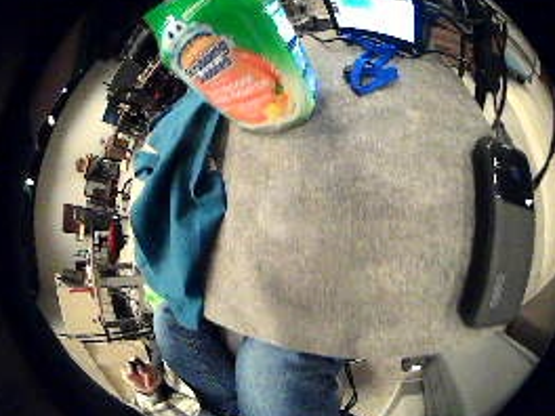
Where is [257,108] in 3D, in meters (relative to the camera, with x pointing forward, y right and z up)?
(0.125, -0.019, 0.087)

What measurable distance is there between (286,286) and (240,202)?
9.5 centimetres

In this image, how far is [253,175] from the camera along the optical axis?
0.542ft

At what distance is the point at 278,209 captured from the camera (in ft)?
0.471

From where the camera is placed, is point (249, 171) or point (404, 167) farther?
point (249, 171)

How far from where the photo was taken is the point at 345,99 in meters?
0.132

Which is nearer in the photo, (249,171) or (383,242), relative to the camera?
(383,242)

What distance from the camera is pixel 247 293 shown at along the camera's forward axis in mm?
144

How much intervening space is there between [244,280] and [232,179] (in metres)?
0.110

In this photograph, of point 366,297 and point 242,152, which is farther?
point 242,152

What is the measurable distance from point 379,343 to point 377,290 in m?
0.046

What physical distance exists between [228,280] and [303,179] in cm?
12.9

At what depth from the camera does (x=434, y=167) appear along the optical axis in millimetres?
84

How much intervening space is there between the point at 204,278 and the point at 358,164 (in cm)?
20.4

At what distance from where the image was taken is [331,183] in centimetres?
12.5

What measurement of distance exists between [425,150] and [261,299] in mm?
192

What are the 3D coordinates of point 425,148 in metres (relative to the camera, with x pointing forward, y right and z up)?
(0.088, 0.116, 0.049)

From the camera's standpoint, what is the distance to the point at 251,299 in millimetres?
140

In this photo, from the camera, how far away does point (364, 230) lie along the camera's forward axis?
106 millimetres

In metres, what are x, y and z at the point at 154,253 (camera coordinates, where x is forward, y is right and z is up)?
(0.174, -0.163, -0.058)

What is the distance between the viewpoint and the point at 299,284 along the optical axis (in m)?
0.121
